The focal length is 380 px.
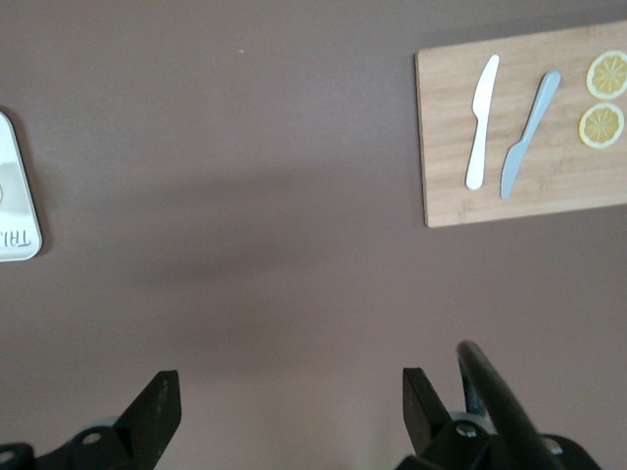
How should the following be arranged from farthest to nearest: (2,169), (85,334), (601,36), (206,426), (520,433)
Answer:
1. (206,426)
2. (85,334)
3. (2,169)
4. (601,36)
5. (520,433)

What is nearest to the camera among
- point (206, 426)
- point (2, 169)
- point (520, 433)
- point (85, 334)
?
point (520, 433)

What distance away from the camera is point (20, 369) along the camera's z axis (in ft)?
2.02

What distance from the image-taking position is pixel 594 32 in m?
0.48

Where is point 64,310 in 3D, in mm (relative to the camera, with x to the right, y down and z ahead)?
(-396, 117, 592)

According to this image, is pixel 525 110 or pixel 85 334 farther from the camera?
pixel 85 334

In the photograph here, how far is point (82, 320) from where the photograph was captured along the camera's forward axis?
59.5 centimetres

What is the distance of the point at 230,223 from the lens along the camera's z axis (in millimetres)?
557

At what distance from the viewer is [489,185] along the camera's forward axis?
1.727ft

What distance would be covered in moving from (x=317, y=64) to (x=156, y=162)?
0.861ft

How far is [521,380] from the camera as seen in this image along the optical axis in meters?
0.62

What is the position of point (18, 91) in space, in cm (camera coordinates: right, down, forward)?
(-40.5, -19.8, 51.2)

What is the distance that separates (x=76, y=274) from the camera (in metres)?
0.58

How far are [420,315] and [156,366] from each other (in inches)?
17.07

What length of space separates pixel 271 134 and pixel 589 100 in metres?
0.43

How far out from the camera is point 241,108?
51.7 centimetres

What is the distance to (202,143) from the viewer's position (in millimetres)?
529

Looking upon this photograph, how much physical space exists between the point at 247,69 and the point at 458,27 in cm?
28.2

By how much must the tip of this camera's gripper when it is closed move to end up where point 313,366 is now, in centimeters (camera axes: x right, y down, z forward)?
(0.6, 15.1, 44.9)

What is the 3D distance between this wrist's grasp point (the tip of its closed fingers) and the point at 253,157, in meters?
0.41

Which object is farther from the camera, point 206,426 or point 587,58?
point 206,426

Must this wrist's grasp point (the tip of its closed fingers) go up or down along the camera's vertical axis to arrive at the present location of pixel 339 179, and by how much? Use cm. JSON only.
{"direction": "up", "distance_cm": 14.1}

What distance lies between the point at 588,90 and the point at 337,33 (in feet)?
1.11

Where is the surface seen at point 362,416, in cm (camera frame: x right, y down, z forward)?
(8.0, 30.4, 63.6)

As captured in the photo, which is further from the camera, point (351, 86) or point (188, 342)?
point (188, 342)

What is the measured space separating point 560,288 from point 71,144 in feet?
2.47

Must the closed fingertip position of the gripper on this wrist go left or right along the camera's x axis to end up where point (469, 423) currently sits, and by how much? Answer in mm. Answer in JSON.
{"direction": "right", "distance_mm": 54}
